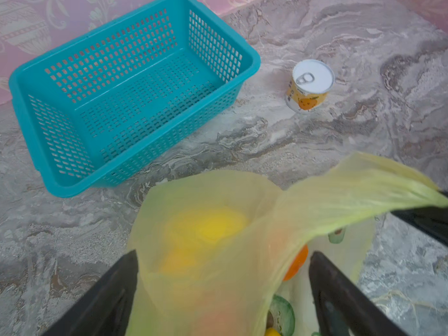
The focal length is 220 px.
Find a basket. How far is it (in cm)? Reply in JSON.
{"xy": [116, 94], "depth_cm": 46.5}
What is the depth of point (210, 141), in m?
0.41
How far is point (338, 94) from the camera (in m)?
0.45
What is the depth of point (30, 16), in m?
0.40
